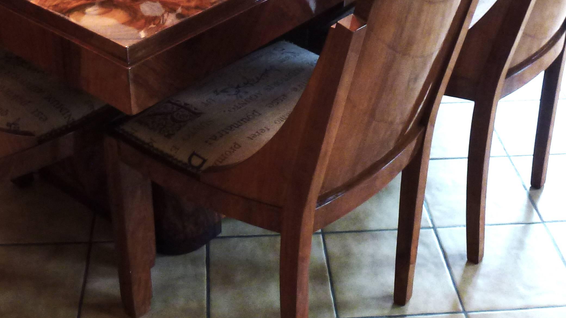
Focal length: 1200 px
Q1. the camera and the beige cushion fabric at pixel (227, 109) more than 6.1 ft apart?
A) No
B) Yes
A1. B

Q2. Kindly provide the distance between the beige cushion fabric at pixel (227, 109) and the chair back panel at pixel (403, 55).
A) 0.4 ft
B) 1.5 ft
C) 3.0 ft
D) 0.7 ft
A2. B

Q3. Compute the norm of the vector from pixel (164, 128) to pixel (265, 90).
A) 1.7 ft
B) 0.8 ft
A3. B

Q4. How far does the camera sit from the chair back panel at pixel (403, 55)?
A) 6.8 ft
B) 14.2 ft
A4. A

